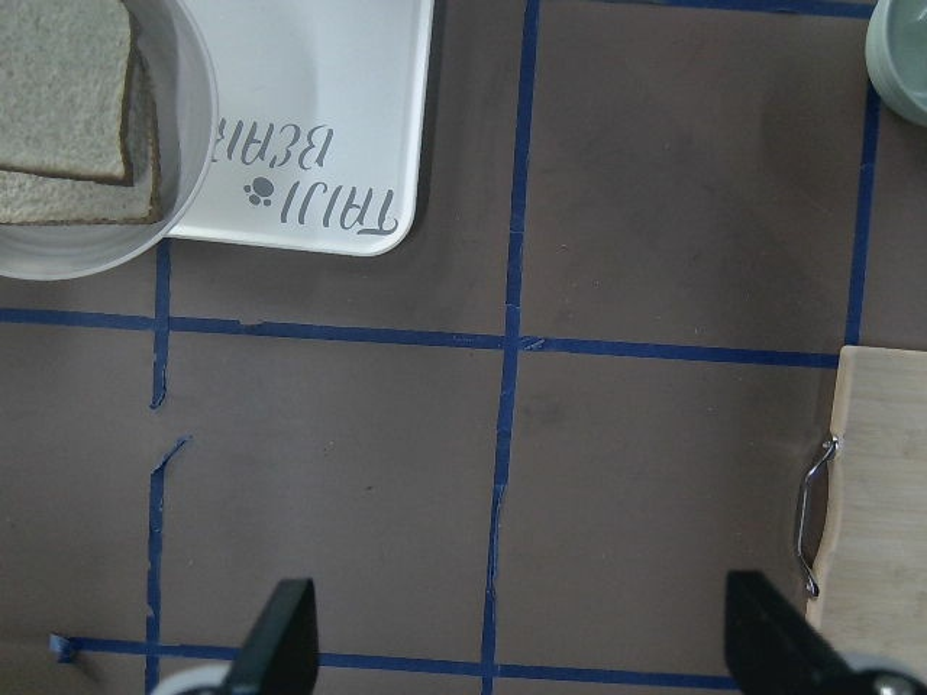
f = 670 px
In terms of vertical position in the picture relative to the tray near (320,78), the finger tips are further down.
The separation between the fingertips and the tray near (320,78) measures 394 millimeters.
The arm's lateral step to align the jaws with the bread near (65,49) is 218 millimeters left.
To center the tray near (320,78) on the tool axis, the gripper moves 111 millimeters left and 205 millimeters up.
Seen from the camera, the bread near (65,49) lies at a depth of 343 millimeters.
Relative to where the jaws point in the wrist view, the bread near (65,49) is 189 millimeters up.
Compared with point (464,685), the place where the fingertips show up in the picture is higher.
